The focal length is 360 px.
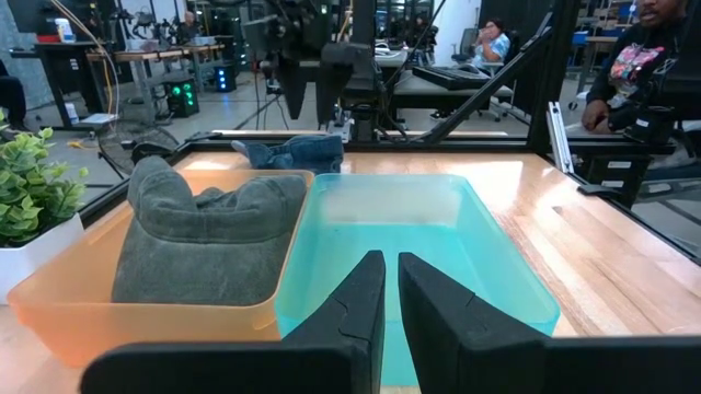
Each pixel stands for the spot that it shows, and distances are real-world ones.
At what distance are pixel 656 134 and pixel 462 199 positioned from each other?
0.616 meters

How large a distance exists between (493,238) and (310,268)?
0.610 feet

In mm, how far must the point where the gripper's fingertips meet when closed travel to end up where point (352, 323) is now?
47

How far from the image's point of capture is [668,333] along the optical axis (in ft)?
0.984

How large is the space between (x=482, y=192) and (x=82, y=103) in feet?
14.550

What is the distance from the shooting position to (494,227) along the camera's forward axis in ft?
1.093

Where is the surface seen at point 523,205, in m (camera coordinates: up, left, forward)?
(-0.006, -0.253, 0.528)

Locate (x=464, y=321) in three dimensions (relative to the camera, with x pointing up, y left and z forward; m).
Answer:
(-0.022, -0.020, 0.064)

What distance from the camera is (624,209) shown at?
20.12 inches

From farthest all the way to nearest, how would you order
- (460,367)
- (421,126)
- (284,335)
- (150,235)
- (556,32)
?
(421,126)
(556,32)
(150,235)
(284,335)
(460,367)

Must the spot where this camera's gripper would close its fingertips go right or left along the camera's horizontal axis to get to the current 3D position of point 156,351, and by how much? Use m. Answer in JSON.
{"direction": "left", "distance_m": 0.030}

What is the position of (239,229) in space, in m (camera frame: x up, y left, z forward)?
(-0.025, 0.104, 0.321)

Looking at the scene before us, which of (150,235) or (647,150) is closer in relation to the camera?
(150,235)

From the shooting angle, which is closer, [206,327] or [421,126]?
[206,327]

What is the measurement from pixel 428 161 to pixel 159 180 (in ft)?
1.675

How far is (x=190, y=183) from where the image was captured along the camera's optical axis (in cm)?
45.8

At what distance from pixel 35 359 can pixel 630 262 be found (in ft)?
1.889

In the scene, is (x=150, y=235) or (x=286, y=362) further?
(x=150, y=235)

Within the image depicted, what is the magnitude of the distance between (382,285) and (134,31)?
4545mm

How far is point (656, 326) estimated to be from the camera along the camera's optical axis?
0.306 metres

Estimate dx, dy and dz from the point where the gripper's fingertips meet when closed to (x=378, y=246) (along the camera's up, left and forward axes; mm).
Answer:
(-35, -20, 316)

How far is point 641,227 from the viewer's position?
1.526 feet

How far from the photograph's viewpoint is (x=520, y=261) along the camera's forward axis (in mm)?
278

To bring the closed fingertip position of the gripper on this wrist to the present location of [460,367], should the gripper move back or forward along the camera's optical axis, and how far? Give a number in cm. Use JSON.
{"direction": "back", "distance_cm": 5.0}

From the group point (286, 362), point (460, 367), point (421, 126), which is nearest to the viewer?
point (286, 362)

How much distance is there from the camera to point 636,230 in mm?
456

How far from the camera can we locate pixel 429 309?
7.3 cm
